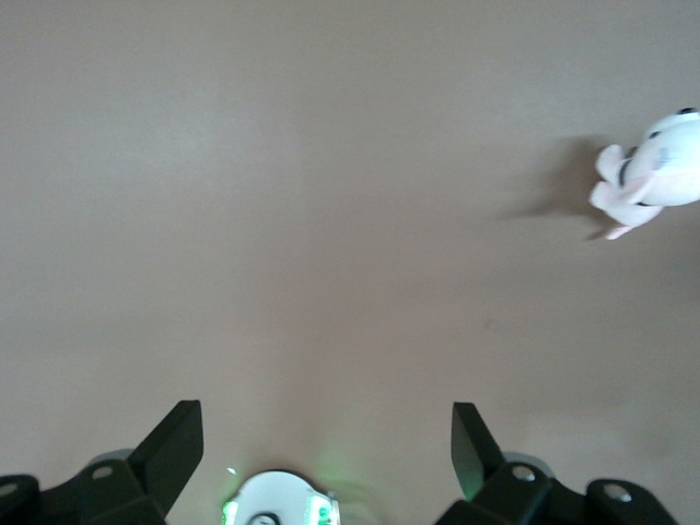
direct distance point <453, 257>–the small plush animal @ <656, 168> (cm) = 28.5
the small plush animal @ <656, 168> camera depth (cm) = 49.8
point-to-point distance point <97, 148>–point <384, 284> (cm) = 48.3
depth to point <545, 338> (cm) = 70.5
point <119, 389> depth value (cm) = 72.2
